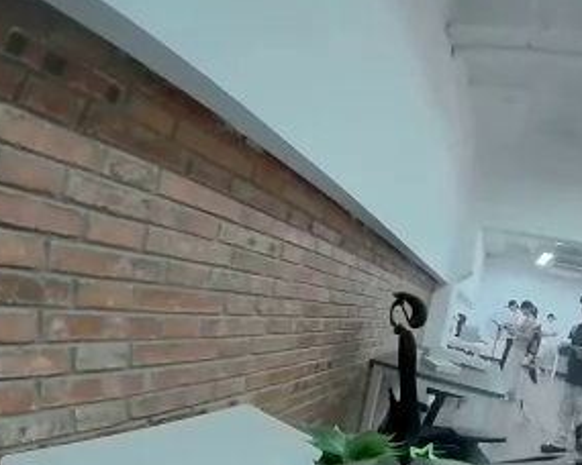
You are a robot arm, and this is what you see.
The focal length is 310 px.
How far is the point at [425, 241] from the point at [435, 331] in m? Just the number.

1.46

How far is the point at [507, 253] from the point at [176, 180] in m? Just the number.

4.26

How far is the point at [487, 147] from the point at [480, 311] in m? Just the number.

2.17

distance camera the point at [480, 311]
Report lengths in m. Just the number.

3.51

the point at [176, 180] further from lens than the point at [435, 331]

No

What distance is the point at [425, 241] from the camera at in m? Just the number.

1.85

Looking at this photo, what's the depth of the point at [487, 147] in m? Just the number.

2.92

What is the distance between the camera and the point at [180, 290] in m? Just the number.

0.73

